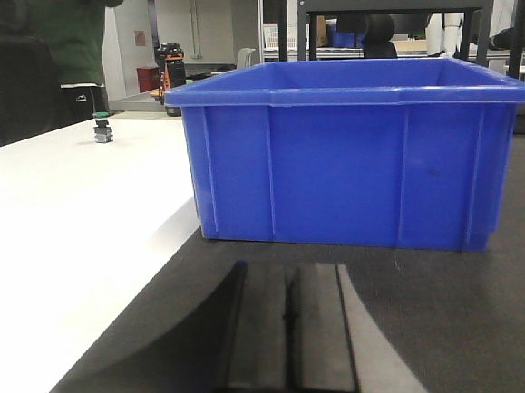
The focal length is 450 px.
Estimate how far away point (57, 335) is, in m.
0.38
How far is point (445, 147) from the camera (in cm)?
42.5
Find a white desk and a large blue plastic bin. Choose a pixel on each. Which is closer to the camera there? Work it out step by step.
White desk: at (82, 216), depth ≈ 63.9 cm
Large blue plastic bin: at (354, 153), depth ≈ 44.3 cm
Depths: 44.3 < 63.9
Closer: large blue plastic bin
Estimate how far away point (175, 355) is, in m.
0.08
